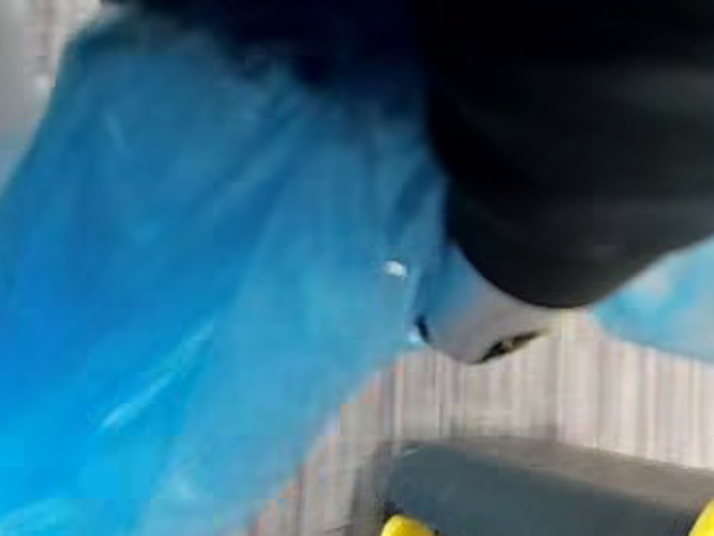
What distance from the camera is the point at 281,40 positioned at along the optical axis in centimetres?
8.1

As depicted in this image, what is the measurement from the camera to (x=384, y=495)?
73.3 centimetres

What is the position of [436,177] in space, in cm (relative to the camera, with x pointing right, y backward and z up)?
(1.1, -8.0, 1.2)

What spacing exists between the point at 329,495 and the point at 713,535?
1.370 ft

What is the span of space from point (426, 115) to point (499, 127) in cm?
1.7

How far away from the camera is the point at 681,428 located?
1.075 meters

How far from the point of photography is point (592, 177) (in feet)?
0.186

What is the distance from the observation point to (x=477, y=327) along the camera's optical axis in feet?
0.297

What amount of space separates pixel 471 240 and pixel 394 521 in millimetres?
688

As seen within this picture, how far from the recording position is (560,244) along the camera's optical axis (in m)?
0.065

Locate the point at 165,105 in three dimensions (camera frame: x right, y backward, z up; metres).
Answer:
(-0.029, -0.092, 0.025)

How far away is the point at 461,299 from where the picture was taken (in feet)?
0.282

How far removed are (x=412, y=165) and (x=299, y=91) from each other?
0.061 feet

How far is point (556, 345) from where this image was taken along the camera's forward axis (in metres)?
0.908

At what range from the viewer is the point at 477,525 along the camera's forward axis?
580 millimetres

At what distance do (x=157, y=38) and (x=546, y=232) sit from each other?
0.064m

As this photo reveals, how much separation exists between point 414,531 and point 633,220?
2.302 feet

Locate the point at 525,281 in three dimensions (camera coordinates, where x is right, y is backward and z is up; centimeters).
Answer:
(2.1, -7.4, -0.2)
